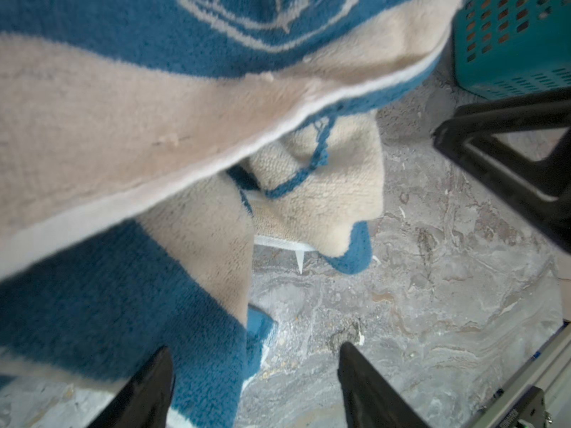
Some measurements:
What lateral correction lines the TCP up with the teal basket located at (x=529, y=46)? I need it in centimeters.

25.4 cm right

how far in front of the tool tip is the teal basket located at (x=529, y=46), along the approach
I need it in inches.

approximately 7.8 in

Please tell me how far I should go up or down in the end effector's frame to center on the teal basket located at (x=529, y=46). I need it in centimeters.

12.2 cm up

